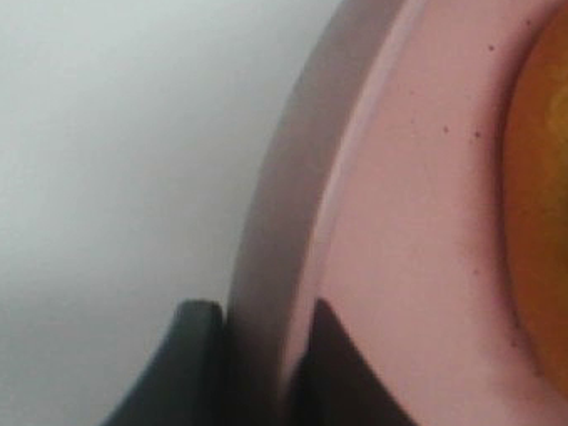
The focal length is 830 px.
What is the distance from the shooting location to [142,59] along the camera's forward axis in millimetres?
222

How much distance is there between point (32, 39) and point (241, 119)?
0.210 feet

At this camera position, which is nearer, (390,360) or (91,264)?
(390,360)

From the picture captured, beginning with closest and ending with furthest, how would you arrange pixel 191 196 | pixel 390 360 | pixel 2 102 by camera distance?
pixel 390 360, pixel 2 102, pixel 191 196

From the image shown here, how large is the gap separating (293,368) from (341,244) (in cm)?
3.8

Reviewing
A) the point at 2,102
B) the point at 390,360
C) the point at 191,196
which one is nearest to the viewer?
the point at 390,360

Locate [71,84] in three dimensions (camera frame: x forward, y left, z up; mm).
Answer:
(214, 55, 33)

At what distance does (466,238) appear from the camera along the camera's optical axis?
0.152m

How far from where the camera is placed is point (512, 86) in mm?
156

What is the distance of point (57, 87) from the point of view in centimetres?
21.2

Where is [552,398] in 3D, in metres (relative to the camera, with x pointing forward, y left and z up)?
(0.165, -0.051, -0.035)

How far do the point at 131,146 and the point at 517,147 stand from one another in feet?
0.369

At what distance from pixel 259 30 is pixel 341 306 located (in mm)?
126

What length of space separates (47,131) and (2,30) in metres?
0.028

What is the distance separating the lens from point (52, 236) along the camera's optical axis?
0.220m

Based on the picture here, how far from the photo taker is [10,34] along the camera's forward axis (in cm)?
20.4

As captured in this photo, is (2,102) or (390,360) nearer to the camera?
(390,360)

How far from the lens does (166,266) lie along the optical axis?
0.239m

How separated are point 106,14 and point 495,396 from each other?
134 millimetres

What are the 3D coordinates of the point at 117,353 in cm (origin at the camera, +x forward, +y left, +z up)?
(23.8, 4.7, -3.9)

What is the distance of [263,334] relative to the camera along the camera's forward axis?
9.9 cm

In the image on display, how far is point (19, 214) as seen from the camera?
0.704ft

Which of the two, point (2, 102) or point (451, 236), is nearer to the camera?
point (451, 236)
